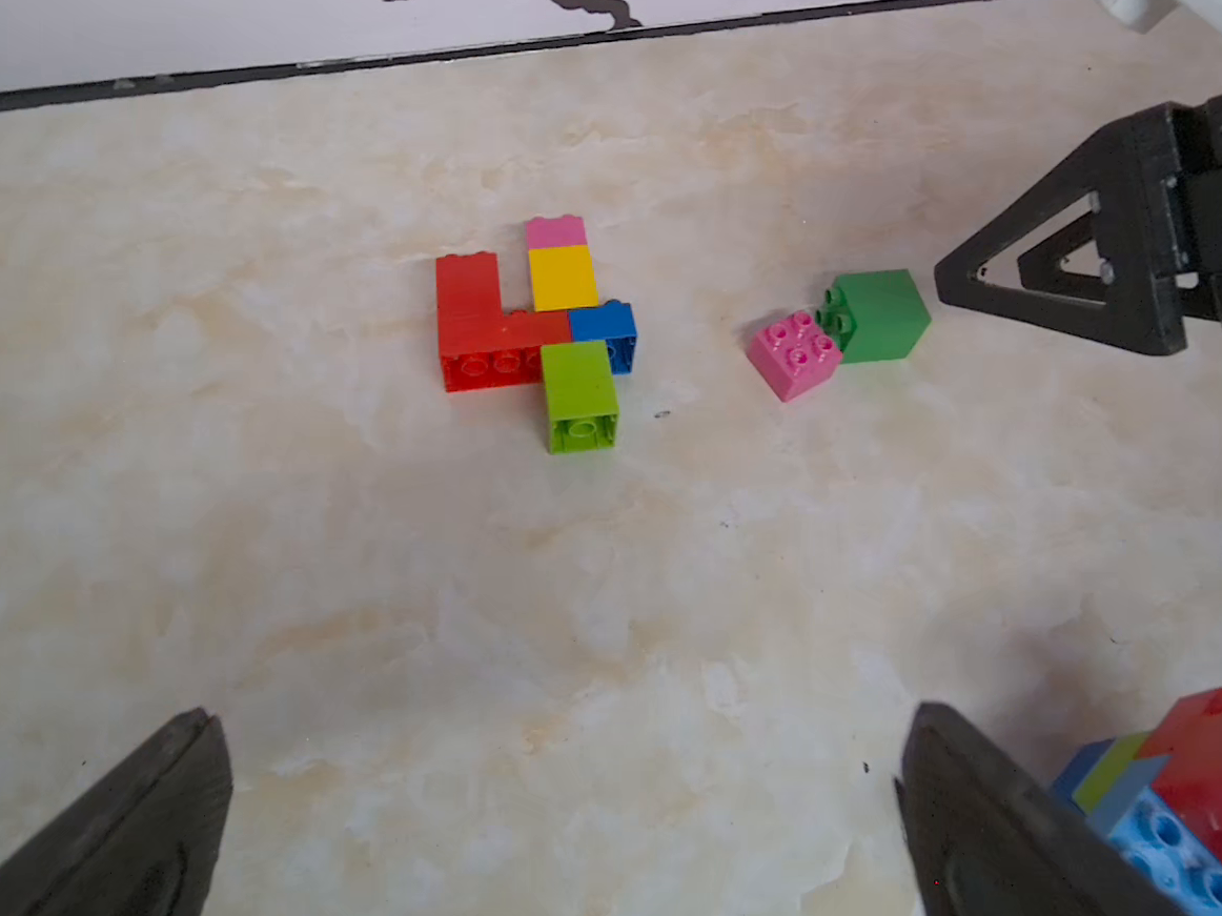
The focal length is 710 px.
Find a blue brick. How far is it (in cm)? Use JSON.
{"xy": [597, 324], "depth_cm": 34.1}
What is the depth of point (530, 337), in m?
0.34
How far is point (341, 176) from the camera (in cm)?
43.8
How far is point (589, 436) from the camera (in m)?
0.33
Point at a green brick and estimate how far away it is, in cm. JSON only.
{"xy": [584, 412], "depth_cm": 31.5}
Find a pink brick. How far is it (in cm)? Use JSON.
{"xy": [794, 355], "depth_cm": 34.6}
